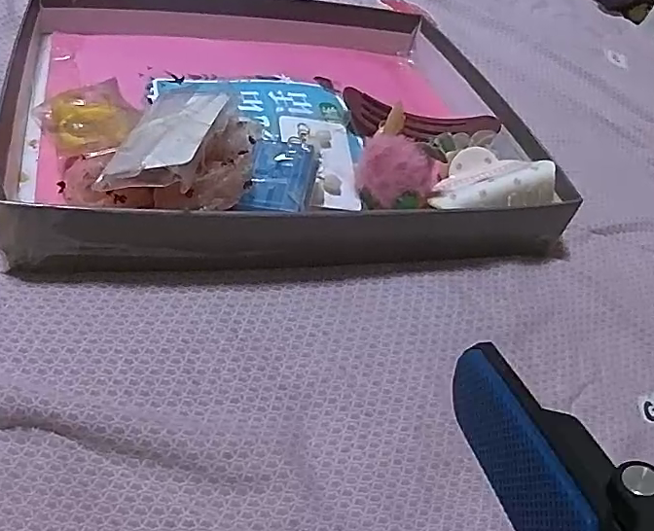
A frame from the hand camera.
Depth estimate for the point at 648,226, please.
15.3 inches.
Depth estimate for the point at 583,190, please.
15.5 inches.
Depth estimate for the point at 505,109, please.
15.1 inches.
